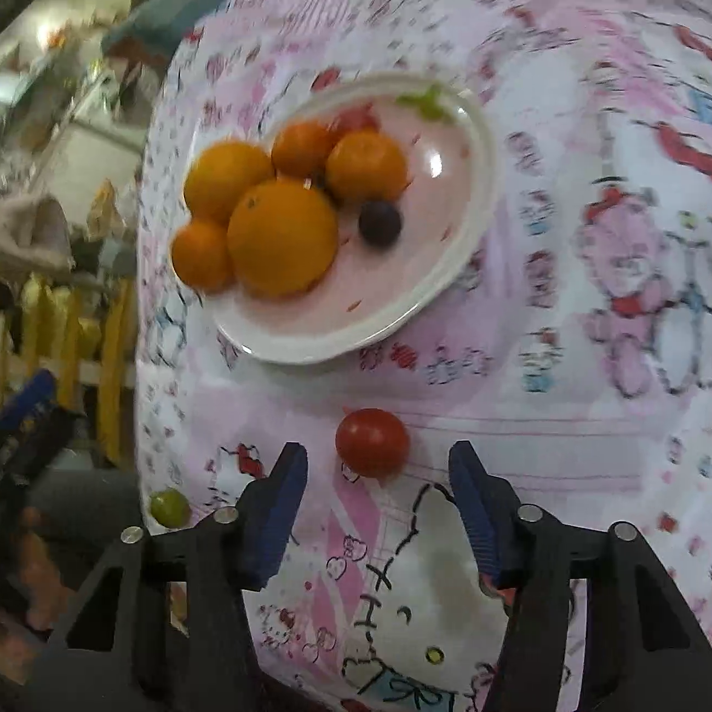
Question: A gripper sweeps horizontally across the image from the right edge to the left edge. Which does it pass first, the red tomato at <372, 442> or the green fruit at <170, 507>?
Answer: the red tomato

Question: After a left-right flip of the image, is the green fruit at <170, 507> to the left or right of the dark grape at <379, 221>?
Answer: right

